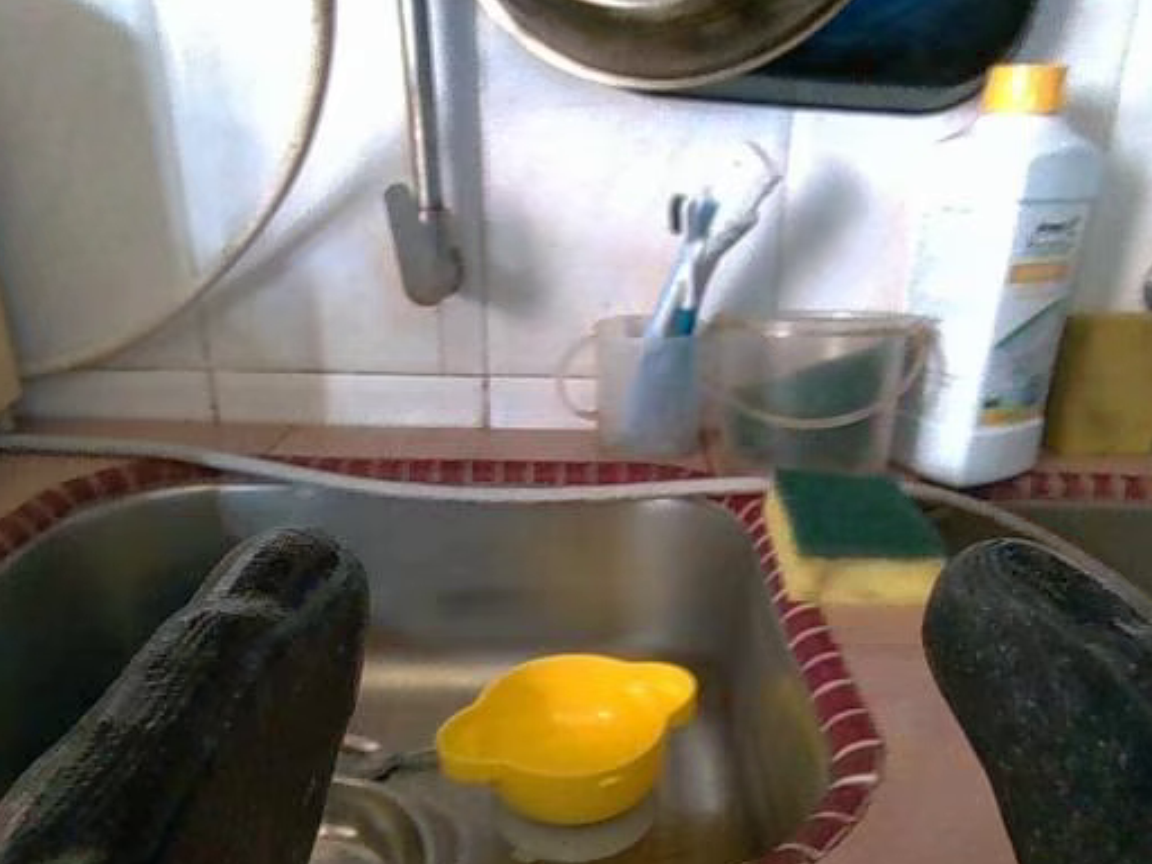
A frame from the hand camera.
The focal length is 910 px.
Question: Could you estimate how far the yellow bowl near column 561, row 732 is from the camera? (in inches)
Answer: 19.8 inches

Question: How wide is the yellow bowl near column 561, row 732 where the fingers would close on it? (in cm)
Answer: 11.7 centimetres

